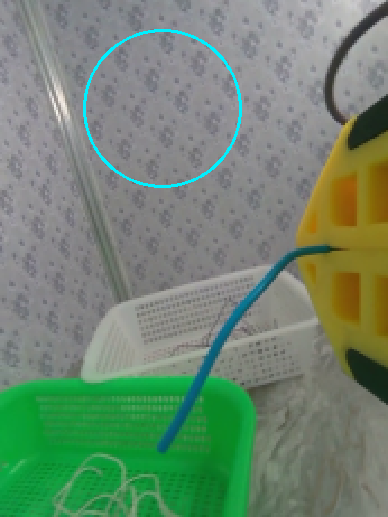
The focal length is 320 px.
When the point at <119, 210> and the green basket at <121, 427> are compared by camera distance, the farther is the point at <119, 210>.
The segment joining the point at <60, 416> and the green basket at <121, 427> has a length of 94 mm.
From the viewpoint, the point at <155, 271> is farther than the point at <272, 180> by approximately 141 mm.
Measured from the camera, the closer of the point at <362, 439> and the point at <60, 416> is the point at <362, 439>.
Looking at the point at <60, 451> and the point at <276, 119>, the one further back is the point at <276, 119>.
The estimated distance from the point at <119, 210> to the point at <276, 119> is 452 mm.
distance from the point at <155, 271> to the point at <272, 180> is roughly 390 mm
